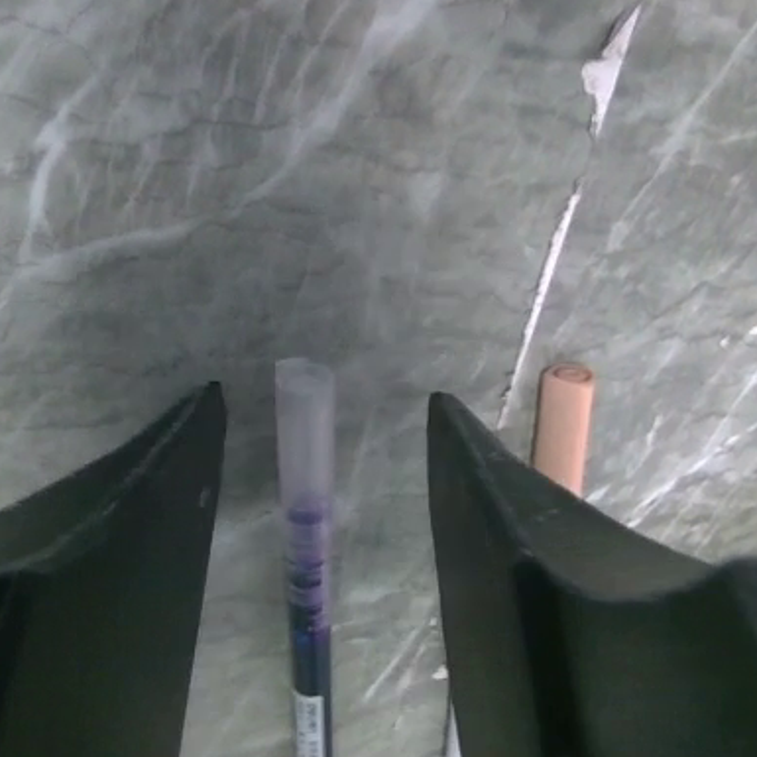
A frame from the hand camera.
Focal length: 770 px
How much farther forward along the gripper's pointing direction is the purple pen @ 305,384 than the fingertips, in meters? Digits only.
0.010
